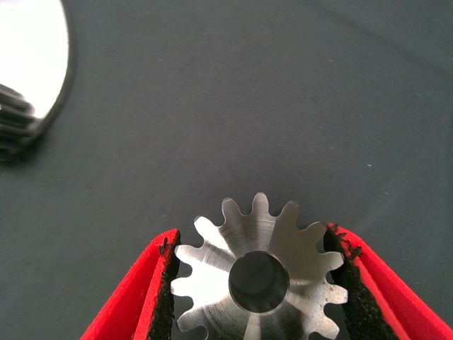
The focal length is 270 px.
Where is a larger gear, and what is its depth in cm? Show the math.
Location: (257, 284)
Endpoints: (191, 266), (339, 266)
Size in the image = 339 − 191 = 148 px
True size ≈ 4.1 cm
Distance from the camera = focal length × true size / size in the image = 270 × 4.1 / 148 = 7.5 cm
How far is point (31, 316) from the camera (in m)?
0.150
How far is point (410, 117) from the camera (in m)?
0.166
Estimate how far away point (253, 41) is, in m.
0.164
